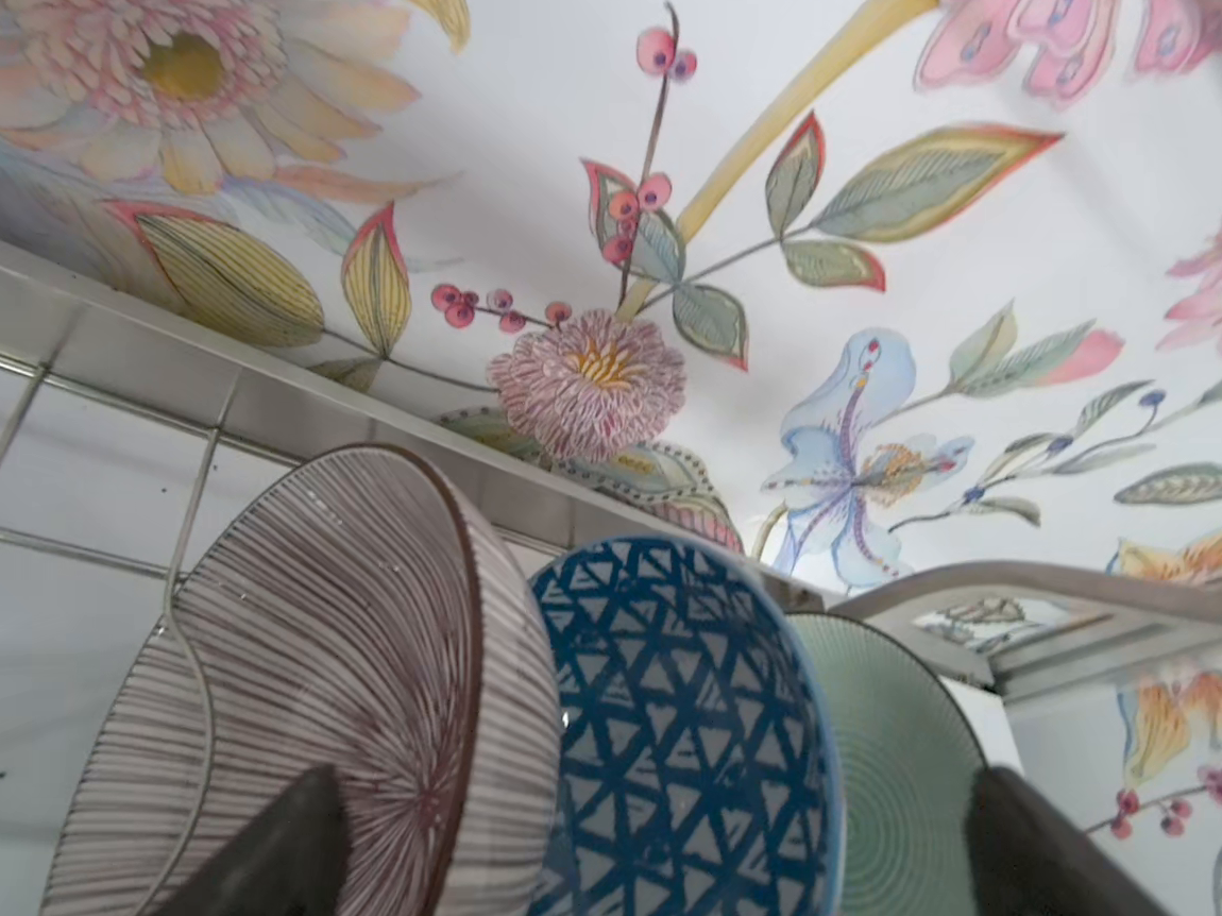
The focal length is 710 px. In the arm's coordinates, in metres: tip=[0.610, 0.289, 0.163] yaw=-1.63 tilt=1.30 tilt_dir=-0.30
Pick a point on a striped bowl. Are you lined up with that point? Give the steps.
Striped bowl: pixel (341, 660)
Spot straight below the gripper: (536, 845)
Offset right in the picture ≈ -0.016 m
Offset up in the picture ≈ 0.045 m
Picture right, in the arm's axes = (cos(yaw), sin(yaw)) = (cos(-1.63), sin(-1.63)) = (-0.059, -0.998)
Picture up, in the arm's axes = (-sin(yaw), cos(yaw)) = (0.998, -0.059)
Move = offset right × picture right + offset up × picture up = -0.016 × (-0.059, -0.998) + 0.045 × (0.998, -0.059) = (0.046, 0.013) m
New position = tip + move = (0.610, 0.289) + (0.046, 0.013) = (0.656, 0.302) m
Distance to move = √(0.046² + 0.013²) = 0.048 m
Lined up (within 0.02 m)? 0.048 ≥ 0.02, so no
